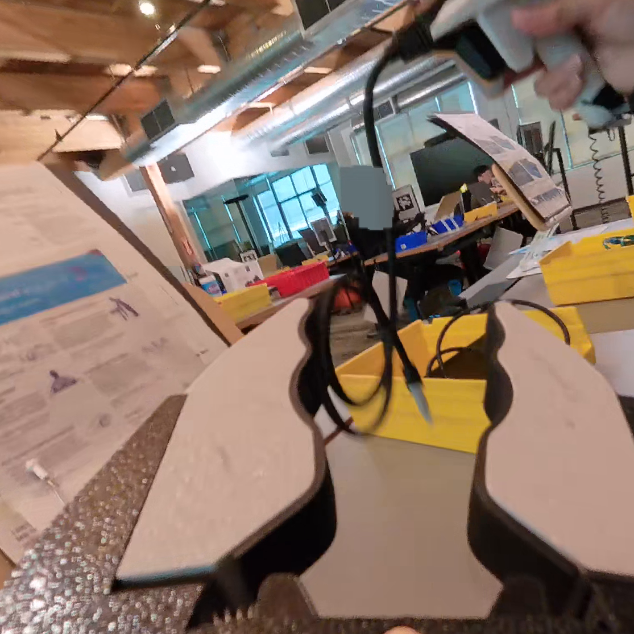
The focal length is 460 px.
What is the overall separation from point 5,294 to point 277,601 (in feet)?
1.84

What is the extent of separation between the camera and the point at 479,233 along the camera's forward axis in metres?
3.95

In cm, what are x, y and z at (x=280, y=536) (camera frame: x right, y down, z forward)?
(-0.4, 3.2, 6.6)

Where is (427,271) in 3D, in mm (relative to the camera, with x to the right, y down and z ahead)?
(1000, -389, 3902)

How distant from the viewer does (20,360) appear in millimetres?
497

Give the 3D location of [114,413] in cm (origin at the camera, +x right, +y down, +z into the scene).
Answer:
(-19.2, 9.8, 50.1)

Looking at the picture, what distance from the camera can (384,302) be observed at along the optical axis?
11.472 ft

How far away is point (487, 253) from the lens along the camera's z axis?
15.590 feet

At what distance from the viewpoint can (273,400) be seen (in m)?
0.09

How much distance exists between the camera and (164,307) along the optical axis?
60.3cm

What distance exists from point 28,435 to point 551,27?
0.54 metres

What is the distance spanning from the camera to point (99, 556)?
2.67 inches

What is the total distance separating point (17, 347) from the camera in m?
0.50

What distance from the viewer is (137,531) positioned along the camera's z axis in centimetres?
7.0
